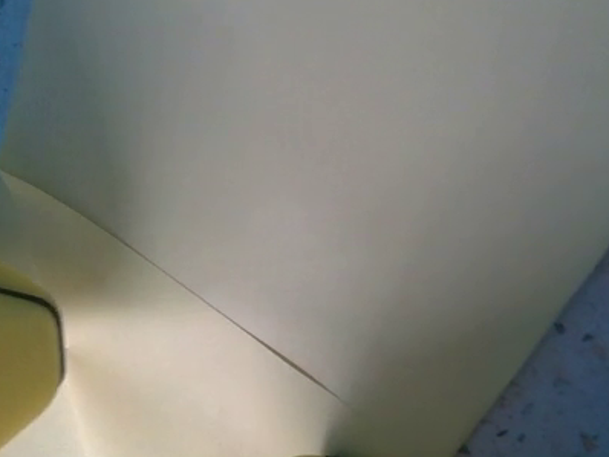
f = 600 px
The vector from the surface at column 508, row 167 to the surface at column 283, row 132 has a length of 0.03m.
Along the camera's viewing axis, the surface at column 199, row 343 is 0.10m out.
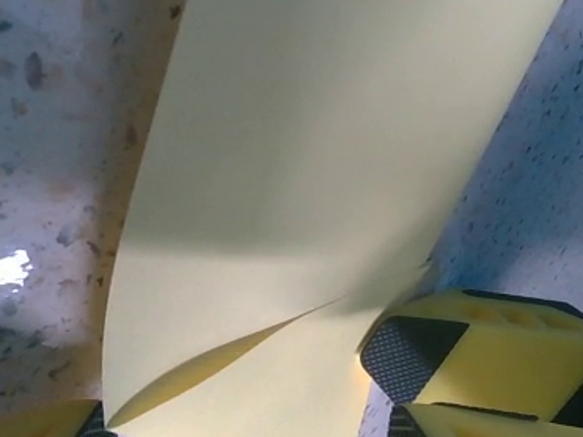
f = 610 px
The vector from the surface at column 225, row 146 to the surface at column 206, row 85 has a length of 0.01m.
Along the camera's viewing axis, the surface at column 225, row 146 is 0.09m out.
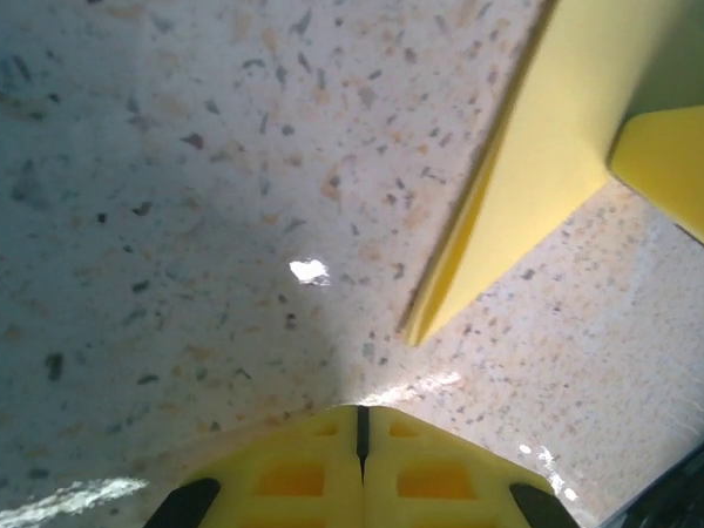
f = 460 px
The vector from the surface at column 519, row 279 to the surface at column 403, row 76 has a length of 0.07m.
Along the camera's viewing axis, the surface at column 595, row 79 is 0.10m out.
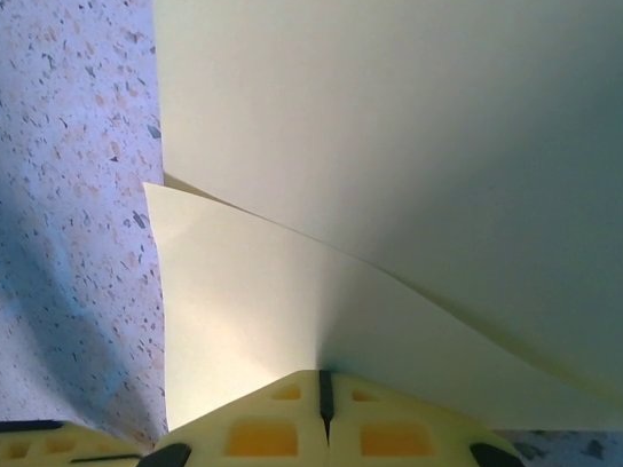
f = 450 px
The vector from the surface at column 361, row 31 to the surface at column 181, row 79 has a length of 0.04m.
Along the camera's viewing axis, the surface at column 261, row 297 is 0.10m out.
